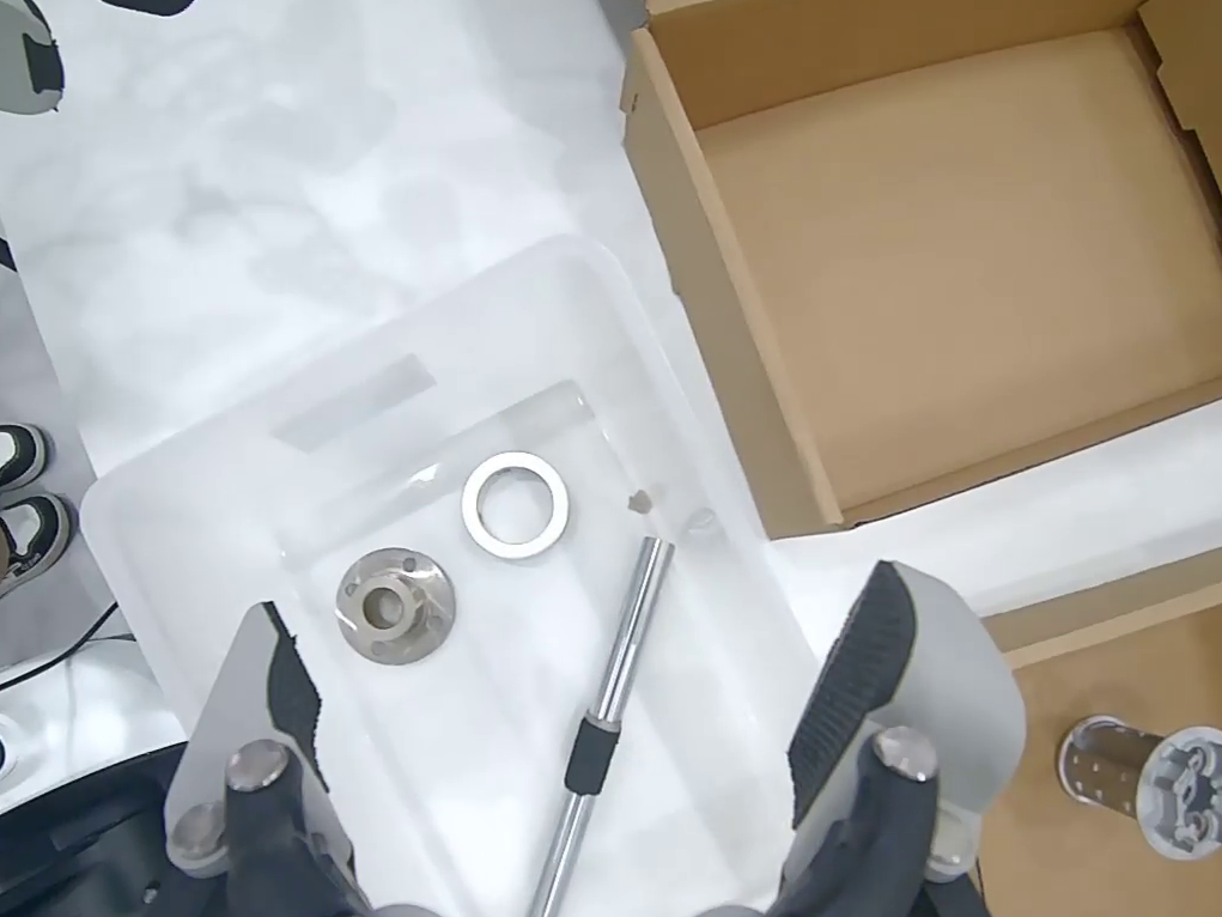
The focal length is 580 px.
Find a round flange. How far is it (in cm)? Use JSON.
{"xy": [430, 601], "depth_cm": 26.8}
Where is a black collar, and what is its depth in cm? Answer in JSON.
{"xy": [591, 757], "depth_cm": 26.4}
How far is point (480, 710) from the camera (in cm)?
27.8
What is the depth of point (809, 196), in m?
0.279
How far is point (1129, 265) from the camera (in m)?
0.276
